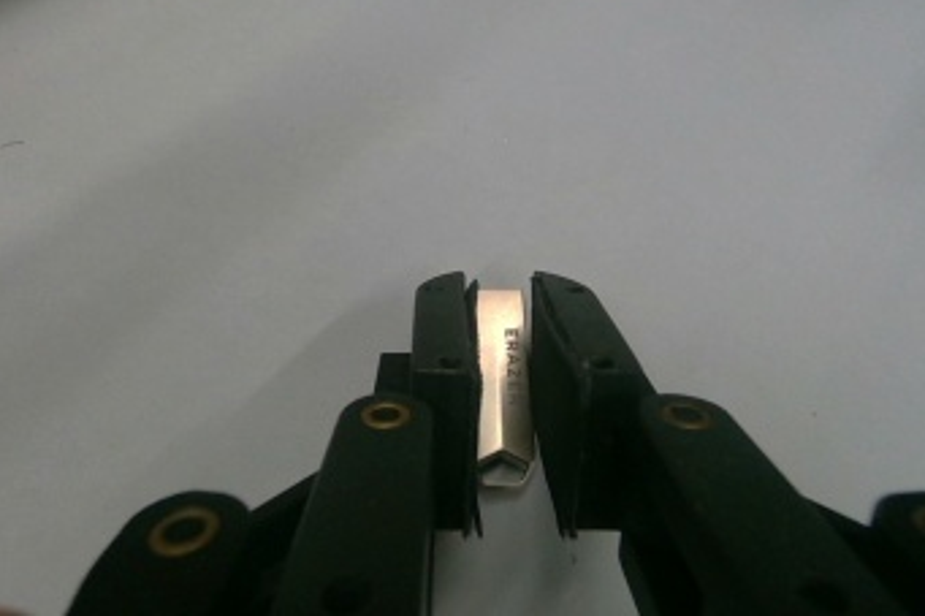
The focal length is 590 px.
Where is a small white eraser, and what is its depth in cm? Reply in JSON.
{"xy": [505, 373], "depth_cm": 9.4}
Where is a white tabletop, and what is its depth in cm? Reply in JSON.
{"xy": [199, 169], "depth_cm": 13.1}
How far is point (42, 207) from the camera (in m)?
0.124
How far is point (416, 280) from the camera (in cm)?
12.1
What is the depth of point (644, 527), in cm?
6.0
